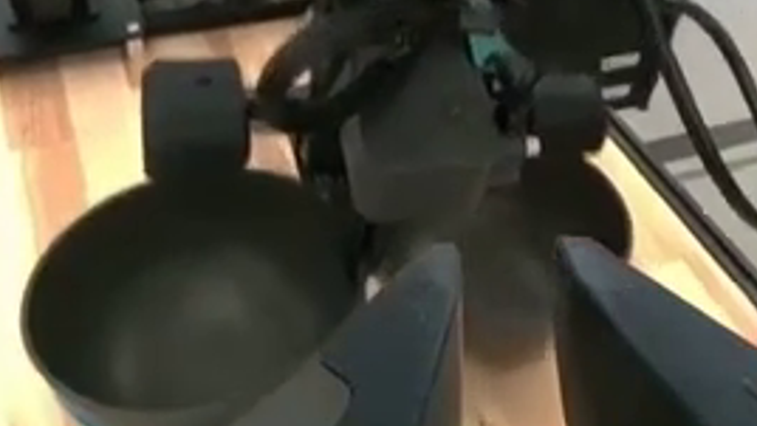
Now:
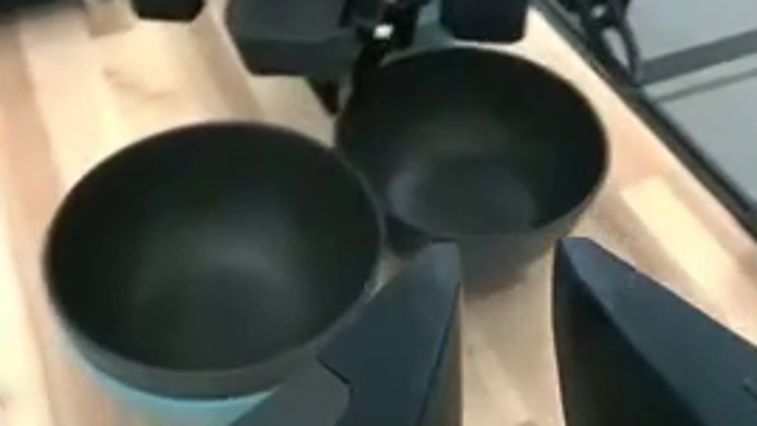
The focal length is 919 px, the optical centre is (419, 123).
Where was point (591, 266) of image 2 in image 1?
on the gripper
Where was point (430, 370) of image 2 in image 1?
on the gripper
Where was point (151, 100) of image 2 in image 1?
hidden
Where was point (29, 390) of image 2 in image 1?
out of view
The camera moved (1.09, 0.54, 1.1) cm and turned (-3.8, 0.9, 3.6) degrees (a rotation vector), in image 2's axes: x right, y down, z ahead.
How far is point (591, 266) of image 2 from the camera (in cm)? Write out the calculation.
In image 1: it moves with the camera, so can't triangulate
Estimated depth ~ 9.6 cm
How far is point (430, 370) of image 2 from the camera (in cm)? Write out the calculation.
In image 1: it moves with the camera, so can't triangulate
Estimated depth ~ 7.1 cm
